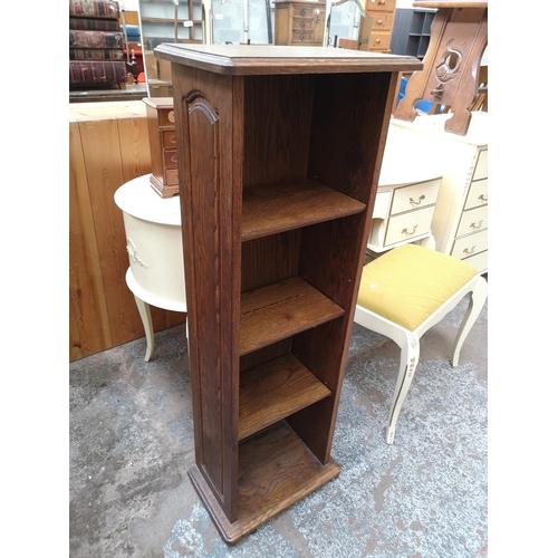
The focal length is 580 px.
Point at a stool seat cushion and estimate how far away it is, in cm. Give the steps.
Location: (411, 284)
Opposite edges: (358, 297), (474, 268)
Apparent size = √((474 − 358)² + (297 − 268)²) = 120 px
True size ≈ 37.7 cm
Distance from the camera = focal length × true size / apparent size = 580 × 37.7 / 120 = 182.2 cm
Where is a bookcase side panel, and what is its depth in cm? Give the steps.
Location: (213, 266)
Opposite edges: (203, 71), (230, 520)
Apparent size = √((230 − 203)² + (520 − 71)²) = 450 px
True size ≈ 98.0 cm
Distance from the camera = focal length × true size / apparent size = 580 × 98.0 / 450 = 126.3 cm
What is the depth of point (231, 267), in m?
1.197
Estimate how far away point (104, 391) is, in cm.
197.6
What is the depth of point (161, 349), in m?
2.190
